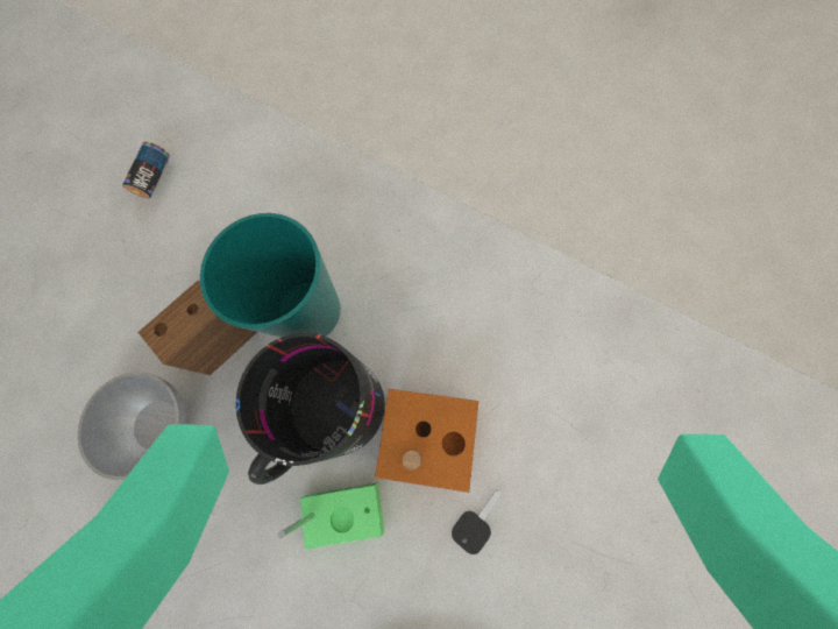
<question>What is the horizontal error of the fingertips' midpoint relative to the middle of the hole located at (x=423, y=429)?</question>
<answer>2 cm.</answer>
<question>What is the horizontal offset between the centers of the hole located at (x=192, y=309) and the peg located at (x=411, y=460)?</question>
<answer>21 cm.</answer>
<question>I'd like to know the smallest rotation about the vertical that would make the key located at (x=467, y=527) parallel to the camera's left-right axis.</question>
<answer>52 deg.</answer>
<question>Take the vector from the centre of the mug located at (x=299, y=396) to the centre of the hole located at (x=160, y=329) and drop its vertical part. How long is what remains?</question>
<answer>14 cm.</answer>
